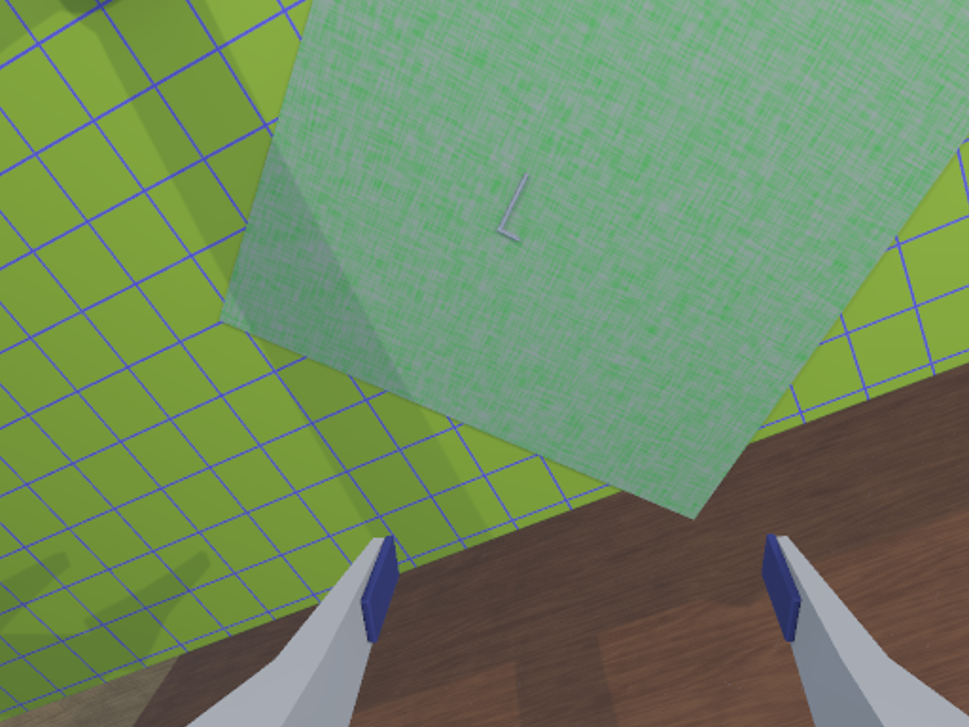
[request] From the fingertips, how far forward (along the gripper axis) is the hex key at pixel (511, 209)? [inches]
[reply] Looks like 12 inches.
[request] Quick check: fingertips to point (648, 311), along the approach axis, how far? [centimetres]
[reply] Close to 30 centimetres.
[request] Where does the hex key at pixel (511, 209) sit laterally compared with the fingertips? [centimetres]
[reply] Maybe 4 centimetres left.
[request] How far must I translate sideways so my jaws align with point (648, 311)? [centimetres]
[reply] Roughly 5 centimetres right for point (648, 311).
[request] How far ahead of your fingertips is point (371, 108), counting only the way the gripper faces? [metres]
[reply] That'd be 0.30 metres.
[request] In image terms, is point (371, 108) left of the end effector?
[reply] yes
